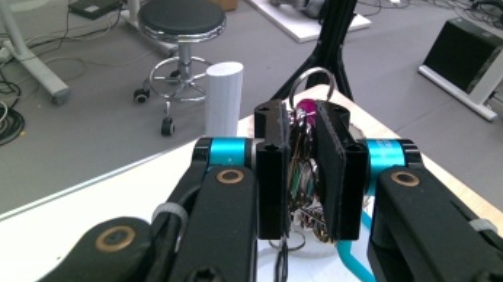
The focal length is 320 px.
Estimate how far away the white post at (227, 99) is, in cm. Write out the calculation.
Actual size ≈ 1.9 cm
Edges: (205, 98), (240, 100)
Size in the image = √((240 - 205)² + (100 - 98)²) = 35 px
Depth = focal length · actual size / size in the image = 320 · 1.9 / 35 = 17.4 cm
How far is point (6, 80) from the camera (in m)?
1.378
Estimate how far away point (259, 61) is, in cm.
180.8
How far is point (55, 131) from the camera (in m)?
1.230
